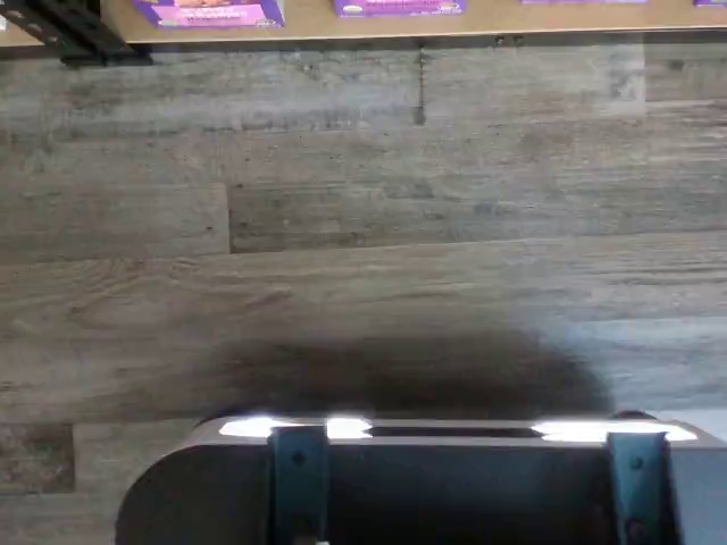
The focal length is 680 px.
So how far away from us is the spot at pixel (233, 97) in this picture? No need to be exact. 821 mm
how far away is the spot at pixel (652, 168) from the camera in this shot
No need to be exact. 820 mm
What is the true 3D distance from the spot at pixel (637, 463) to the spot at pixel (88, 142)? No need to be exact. 694 mm
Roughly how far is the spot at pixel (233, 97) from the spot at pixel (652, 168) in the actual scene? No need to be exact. 507 mm
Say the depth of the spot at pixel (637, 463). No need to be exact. 467 mm
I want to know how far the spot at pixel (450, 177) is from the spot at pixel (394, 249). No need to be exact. 108 mm
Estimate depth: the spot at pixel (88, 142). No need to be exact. 823 mm
